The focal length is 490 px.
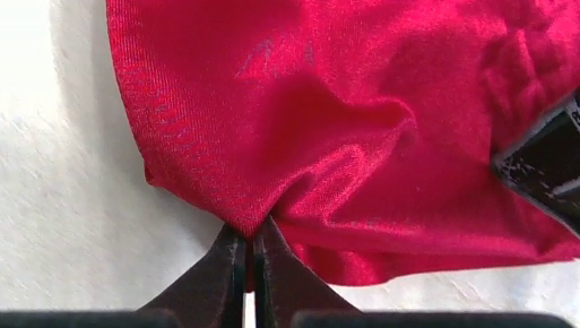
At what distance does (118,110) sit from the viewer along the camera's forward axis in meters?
0.142

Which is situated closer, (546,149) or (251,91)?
(251,91)

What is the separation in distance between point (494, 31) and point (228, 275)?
6.11 inches

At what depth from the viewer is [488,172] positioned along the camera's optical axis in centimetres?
21.1

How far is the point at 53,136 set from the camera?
0.442ft

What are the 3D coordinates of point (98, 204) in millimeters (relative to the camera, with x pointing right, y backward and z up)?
(-58, -145, -12)

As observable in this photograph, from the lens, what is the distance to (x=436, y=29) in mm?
184

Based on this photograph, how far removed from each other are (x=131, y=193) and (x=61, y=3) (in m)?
0.058

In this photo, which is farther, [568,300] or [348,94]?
[568,300]

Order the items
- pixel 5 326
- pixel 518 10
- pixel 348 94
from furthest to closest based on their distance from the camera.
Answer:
pixel 518 10 → pixel 348 94 → pixel 5 326

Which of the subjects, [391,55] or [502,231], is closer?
[391,55]

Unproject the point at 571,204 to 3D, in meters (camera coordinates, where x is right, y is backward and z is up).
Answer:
(0.098, -0.178, -0.014)

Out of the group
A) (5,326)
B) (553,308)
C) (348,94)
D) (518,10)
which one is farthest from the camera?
(553,308)

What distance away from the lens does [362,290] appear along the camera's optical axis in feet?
0.678

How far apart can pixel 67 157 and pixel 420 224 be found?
0.129 m

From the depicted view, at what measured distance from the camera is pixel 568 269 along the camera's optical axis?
27.6cm

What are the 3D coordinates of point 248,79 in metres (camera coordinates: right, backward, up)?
(-0.014, -0.155, 0.027)

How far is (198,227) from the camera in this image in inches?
6.42

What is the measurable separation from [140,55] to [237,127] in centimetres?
3.6

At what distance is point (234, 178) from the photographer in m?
0.152

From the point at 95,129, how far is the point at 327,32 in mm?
82

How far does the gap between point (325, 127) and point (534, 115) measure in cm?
10.1

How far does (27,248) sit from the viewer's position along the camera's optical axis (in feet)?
0.452
